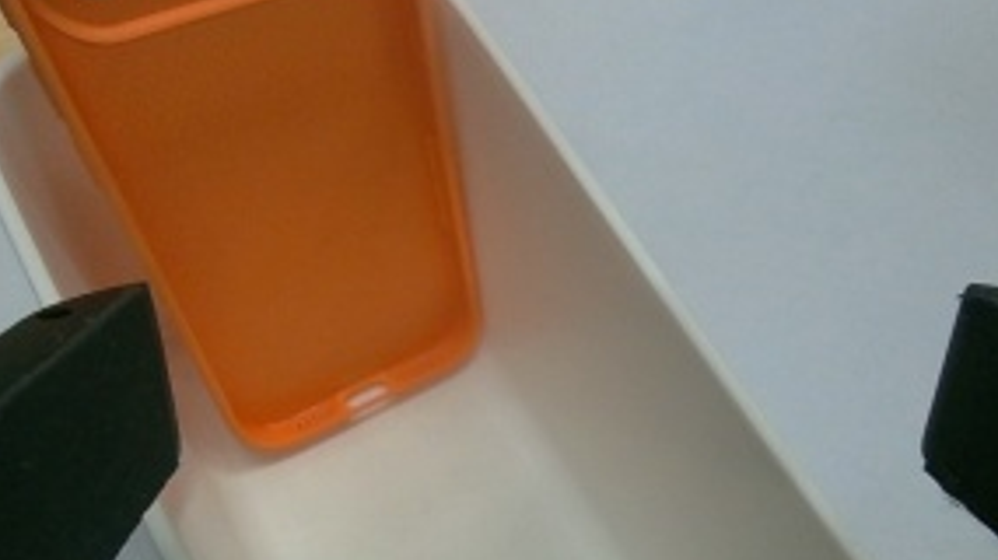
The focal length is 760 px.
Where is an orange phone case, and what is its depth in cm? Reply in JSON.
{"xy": [285, 218], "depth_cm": 17.4}
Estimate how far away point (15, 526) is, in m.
0.064
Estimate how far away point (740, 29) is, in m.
0.303
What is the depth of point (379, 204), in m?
0.183
